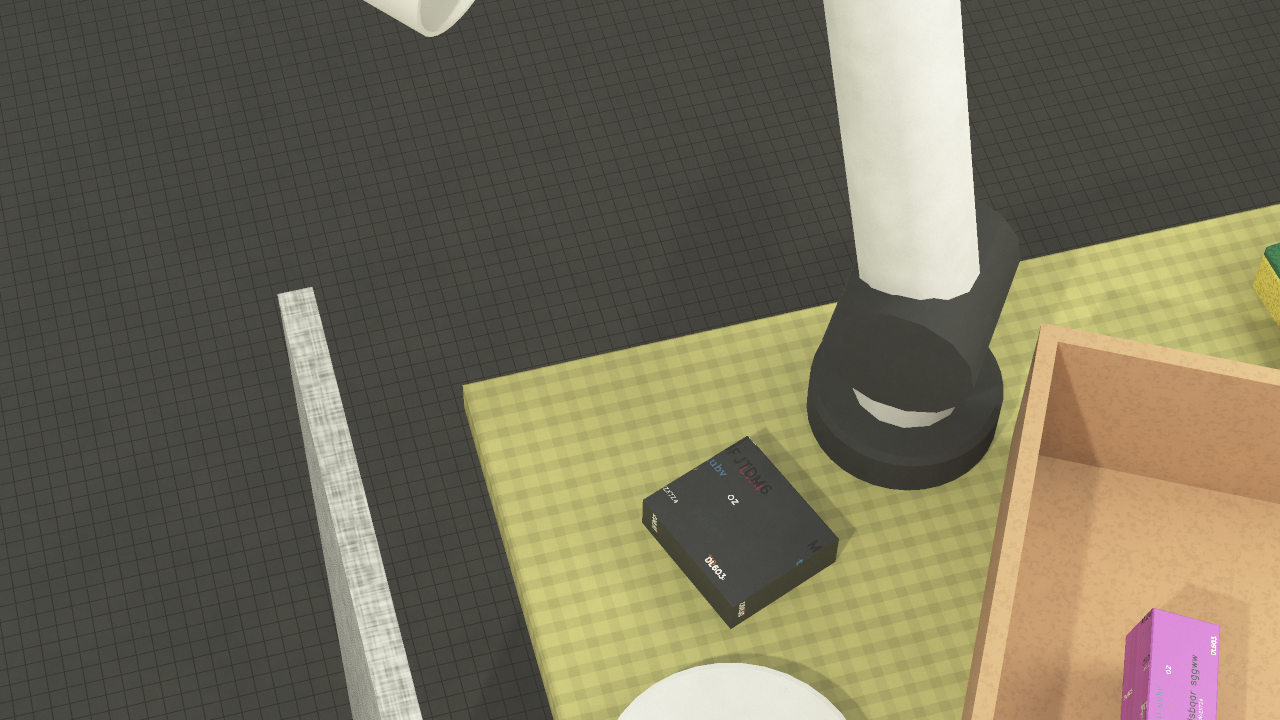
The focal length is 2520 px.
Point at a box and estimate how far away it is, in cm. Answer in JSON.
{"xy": [739, 531], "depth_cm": 144.0}
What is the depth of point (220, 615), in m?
2.339
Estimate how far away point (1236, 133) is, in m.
2.681
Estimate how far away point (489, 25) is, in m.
2.749
